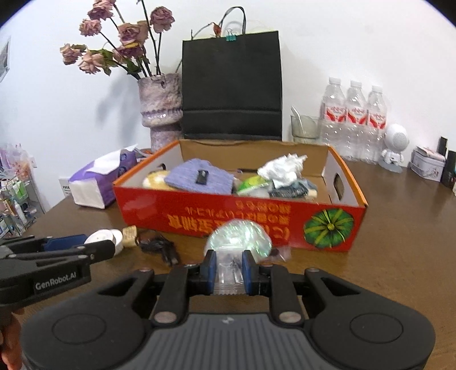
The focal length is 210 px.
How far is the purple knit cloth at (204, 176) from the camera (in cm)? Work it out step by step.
Physical size: about 10.1 cm
Edge pixels: (170, 171), (232, 181)
Size in pixels = sqrt((232 - 170)^2 + (181 - 171)^2) = 63 px
Depth = focal length * physical size / size in pixels = 210 * 10.1 / 63 = 33.7 cm
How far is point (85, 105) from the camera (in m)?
0.702
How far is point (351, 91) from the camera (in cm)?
44.1
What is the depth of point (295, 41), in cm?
42.9
